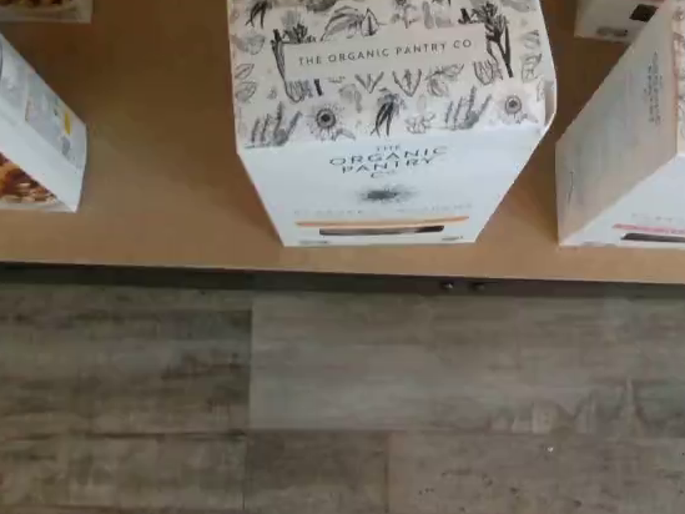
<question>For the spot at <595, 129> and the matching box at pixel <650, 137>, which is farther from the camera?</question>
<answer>Farther: the spot at <595, 129></answer>
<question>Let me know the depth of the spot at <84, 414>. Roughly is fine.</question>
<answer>Approximately 21 in.</answer>
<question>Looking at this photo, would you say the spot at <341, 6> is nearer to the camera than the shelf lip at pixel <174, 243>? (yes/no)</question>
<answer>yes</answer>
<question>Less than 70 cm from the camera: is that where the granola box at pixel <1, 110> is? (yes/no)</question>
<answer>yes</answer>
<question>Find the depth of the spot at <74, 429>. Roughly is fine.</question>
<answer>Approximately 20 in.</answer>
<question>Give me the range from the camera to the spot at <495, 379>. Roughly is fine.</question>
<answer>The depth is 20 in.</answer>
